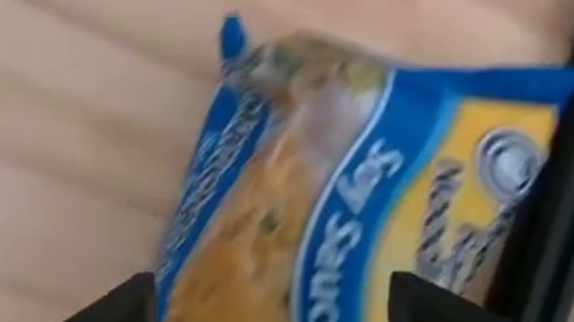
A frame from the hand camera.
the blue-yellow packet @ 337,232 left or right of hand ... right
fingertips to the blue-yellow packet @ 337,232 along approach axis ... 2.4 centimetres
